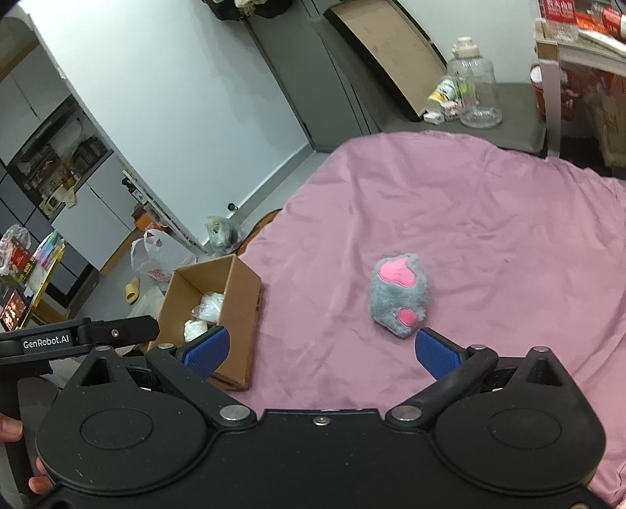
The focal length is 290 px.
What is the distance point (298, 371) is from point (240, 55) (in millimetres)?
1546

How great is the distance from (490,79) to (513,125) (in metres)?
0.13

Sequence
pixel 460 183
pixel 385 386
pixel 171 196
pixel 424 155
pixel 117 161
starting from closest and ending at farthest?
pixel 385 386 < pixel 460 183 < pixel 424 155 < pixel 171 196 < pixel 117 161

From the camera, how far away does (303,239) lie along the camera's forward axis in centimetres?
55.3

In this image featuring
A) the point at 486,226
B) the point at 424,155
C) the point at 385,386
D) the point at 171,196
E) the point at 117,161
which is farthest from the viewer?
the point at 117,161

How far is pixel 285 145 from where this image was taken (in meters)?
1.64

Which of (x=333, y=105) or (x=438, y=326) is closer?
(x=438, y=326)

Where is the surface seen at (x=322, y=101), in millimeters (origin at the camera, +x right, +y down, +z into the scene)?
(3, -830, 1395)

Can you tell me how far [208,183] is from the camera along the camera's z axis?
1403 mm

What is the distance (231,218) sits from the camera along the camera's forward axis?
1516 mm

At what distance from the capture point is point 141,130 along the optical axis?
1057mm

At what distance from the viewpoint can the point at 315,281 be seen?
0.48m

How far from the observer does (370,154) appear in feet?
2.02

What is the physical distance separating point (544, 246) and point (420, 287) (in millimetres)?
200

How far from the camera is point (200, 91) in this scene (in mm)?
1182

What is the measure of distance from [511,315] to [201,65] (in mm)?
1544

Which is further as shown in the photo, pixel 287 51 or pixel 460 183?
pixel 287 51

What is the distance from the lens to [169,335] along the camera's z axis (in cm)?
45.3

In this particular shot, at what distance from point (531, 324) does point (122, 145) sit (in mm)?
1491

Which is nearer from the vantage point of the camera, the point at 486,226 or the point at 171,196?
the point at 486,226

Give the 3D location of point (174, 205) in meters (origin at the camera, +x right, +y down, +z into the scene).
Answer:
(-0.737, -0.267, 1.313)

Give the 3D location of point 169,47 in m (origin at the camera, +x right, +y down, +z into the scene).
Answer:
(-0.718, -0.993, 0.963)

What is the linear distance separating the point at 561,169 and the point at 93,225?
278.6 centimetres
